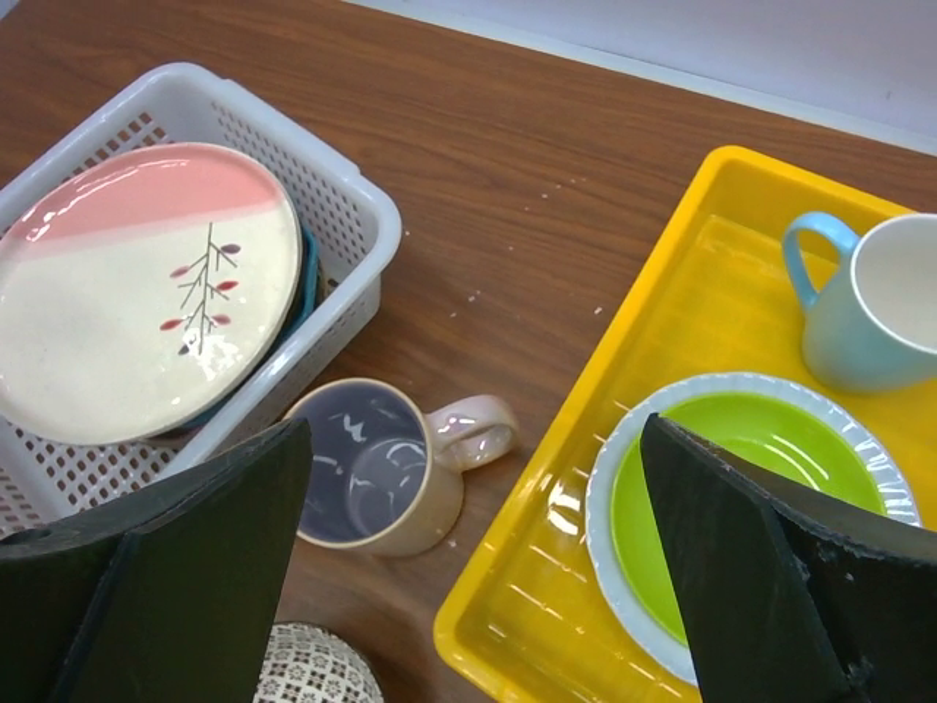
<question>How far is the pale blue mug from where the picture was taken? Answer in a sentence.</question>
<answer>The pale blue mug lies at roughly 29.8 cm from the camera.</answer>
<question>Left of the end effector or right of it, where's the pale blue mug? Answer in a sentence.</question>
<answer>In the photo, the pale blue mug is found to the right of the gripper.</answer>
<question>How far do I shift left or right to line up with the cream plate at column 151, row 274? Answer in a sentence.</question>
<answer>The TCP must translate sideways to align with the cream plate at column 151, row 274, by 20.4 cm to the left.</answer>
